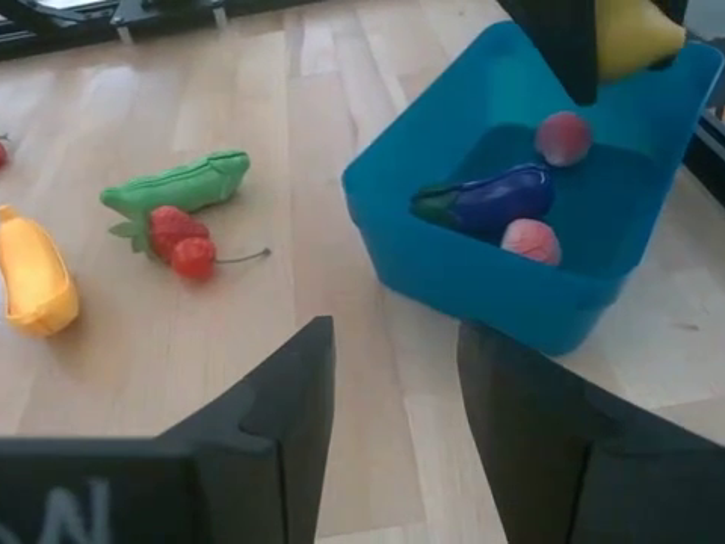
(1) To line the lemon at pixel [636, 35] up vertically with the tupperware at pixel [468, 272] in the picture, must the lemon at pixel [636, 35] slide to the right?
Solution: No.
(2) Were this image turned on its side clockwise, would the tupperware at pixel [468, 272] be shown below or above the lemon at pixel [636, 35]?
Solution: Above.
(3) Turn the image a quarter turn anticlockwise: which of the purple eggplant at pixel [497, 197] or the lemon at pixel [636, 35] is then nearer the left-hand edge?
Solution: The lemon.
(4) If the photo were rotated 90 degrees clockwise, which would be further right: the lemon at pixel [636, 35] or the purple eggplant at pixel [497, 197]?
Solution: The lemon.
